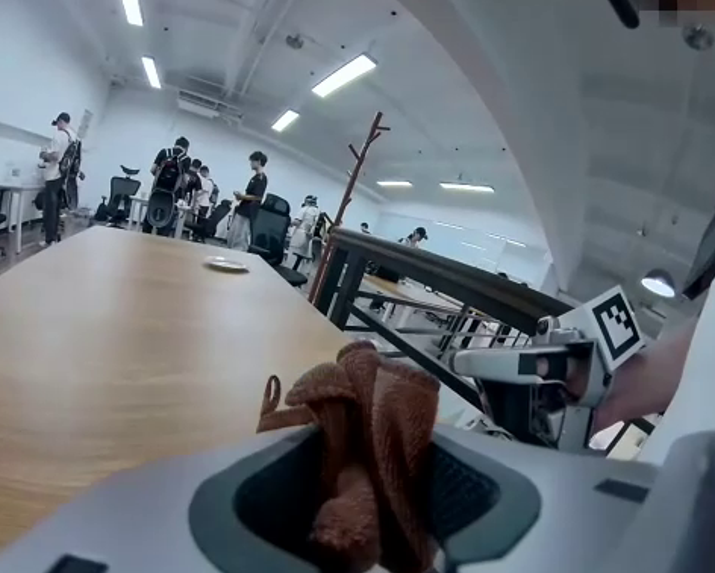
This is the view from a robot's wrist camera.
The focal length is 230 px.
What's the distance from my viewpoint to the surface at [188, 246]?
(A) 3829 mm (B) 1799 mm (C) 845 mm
(C)
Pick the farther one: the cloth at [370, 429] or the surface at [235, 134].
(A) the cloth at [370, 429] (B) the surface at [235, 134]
(B)
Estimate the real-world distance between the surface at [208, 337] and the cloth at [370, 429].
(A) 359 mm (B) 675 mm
(A)
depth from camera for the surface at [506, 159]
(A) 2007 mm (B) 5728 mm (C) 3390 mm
(C)
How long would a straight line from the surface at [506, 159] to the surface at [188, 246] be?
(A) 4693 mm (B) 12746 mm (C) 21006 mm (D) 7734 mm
(A)
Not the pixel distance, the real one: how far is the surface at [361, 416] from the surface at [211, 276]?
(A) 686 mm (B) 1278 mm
(A)
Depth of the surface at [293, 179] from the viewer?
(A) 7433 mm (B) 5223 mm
(B)
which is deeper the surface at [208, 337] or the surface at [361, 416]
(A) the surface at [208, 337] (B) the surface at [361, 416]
(A)
